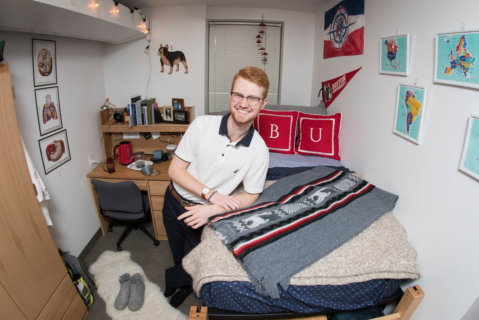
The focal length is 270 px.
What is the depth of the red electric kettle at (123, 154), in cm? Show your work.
Edges: (123, 140), (123, 165)
Actual size across the line of sight ≈ 24.3 cm
Size in the image = 165 − 140 = 25 px
Distance from the camera = focal length × actual size / size in the image = 270 × 24.3 / 25 = 262.4 cm
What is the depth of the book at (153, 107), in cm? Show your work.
Edges: (154, 102), (154, 123)
Actual size across the line of sight ≈ 21.1 cm
Size in the image = 123 − 102 = 21 px
Distance from the camera = focal length × actual size / size in the image = 270 × 21.1 / 21 = 271.3 cm
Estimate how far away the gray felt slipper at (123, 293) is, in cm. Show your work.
Edges: (127, 273), (120, 310)
Actual size across the line of sight ≈ 28.3 cm
Size in the image = √((127 − 120)² + (310 − 273)²) = 38 px
Distance from the camera = focal length × actual size / size in the image = 270 × 28.3 / 38 = 201.1 cm
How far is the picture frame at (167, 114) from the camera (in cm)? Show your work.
Edges: (168, 106), (168, 121)
Actual size across the line of sight ≈ 16.4 cm
Size in the image = 121 − 106 = 15 px
Distance from the camera = focal length × actual size / size in the image = 270 × 16.4 / 15 = 295.2 cm
